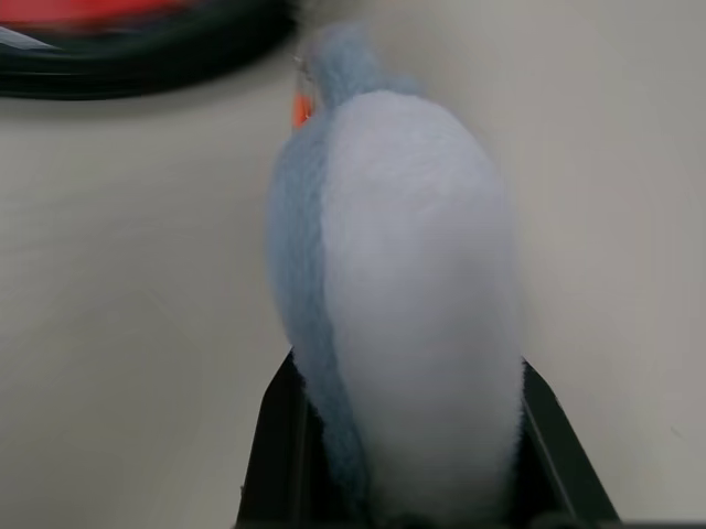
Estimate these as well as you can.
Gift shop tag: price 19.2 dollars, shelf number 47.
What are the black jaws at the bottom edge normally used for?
Gripping and holding objects
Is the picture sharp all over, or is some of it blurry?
Some of it is blurry, including the round item at the top left.
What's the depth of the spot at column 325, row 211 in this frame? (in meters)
Close to 0.059 metres.
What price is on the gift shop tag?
19.2 dollars
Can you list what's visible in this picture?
A fuzzy plush-like object, black gripper fingers, part of a round dark item with red inside, a small orange bit and a pale surface.
